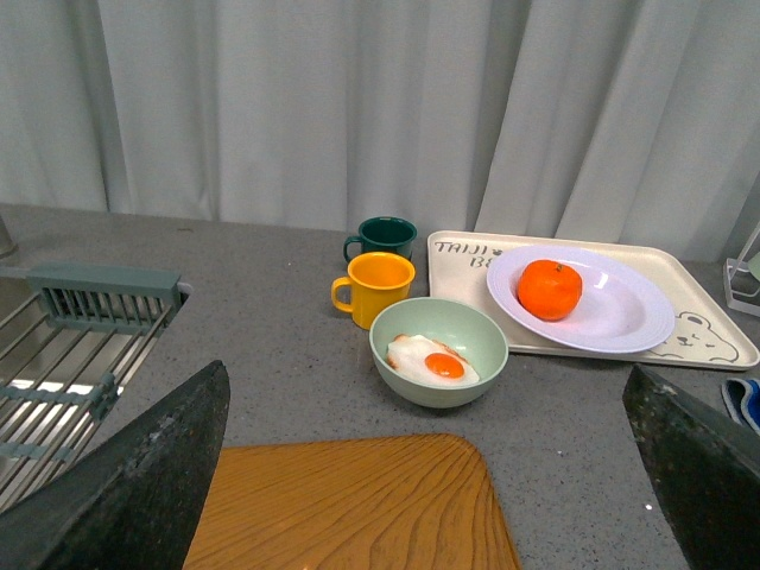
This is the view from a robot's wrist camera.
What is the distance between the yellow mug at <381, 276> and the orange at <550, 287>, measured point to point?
Approx. 200 millimeters
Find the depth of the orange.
Approx. 556 millimeters
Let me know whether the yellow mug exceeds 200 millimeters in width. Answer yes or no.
No
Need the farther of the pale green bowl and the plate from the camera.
The plate
